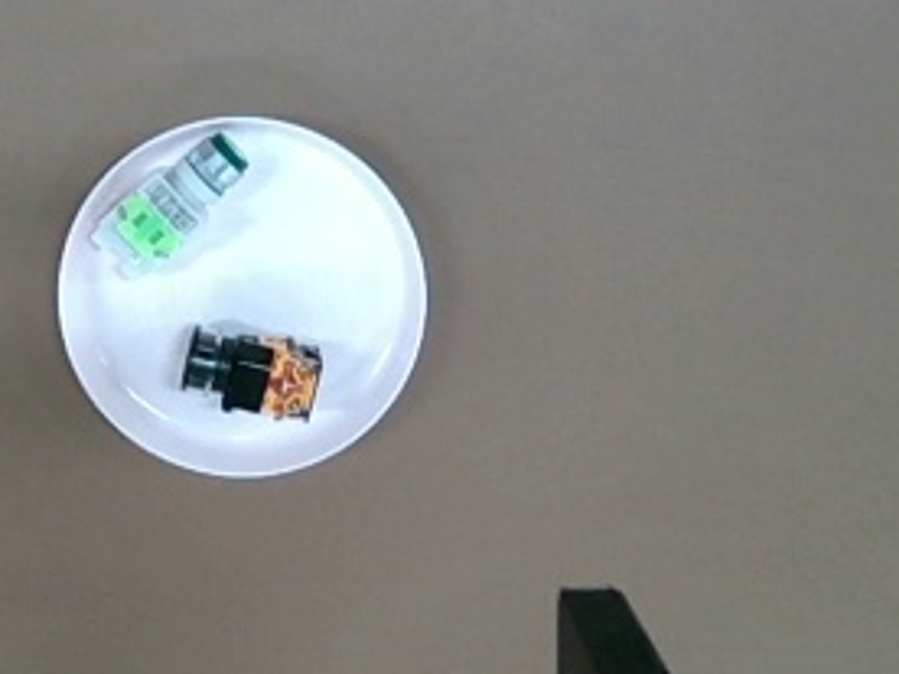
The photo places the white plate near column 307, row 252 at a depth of 64 cm.
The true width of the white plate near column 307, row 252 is 18 cm.
